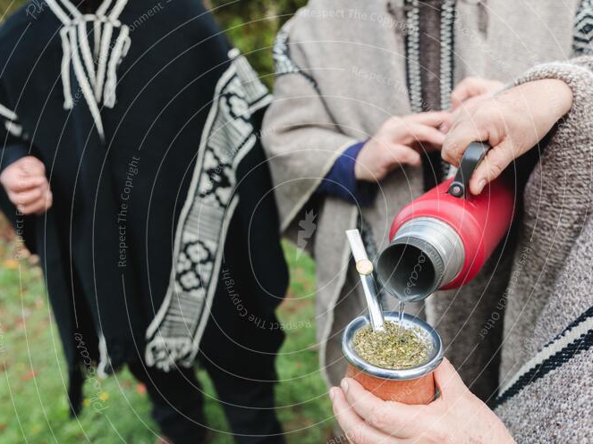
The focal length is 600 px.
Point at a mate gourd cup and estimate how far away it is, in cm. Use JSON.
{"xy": [393, 378], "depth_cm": 49.5}
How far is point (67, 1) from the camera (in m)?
0.783
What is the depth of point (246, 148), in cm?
88.3
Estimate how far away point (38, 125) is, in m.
0.829
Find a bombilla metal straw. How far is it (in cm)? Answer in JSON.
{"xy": [367, 279], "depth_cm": 55.0}
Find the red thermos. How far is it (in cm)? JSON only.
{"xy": [446, 234], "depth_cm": 54.3}
